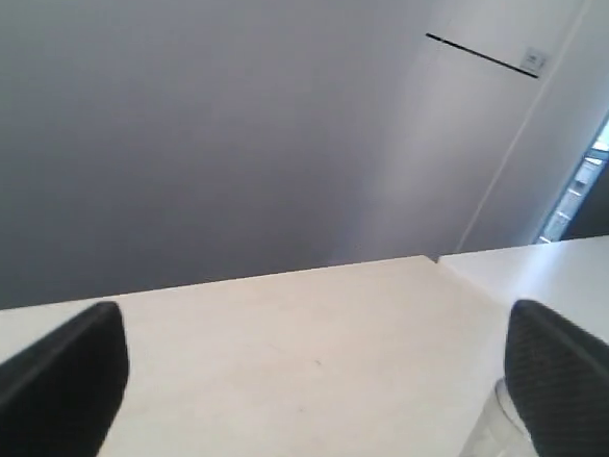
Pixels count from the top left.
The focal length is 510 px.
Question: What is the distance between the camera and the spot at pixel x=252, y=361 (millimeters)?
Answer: 552 millimeters

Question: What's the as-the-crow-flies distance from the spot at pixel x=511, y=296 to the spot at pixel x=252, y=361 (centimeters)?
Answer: 59.6 centimeters

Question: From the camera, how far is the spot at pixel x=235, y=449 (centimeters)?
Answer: 44.6 centimeters

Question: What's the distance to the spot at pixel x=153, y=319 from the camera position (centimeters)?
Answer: 56.4 centimeters

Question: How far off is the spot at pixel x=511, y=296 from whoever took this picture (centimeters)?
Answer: 95.6 centimeters

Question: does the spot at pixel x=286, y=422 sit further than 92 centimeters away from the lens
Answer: no

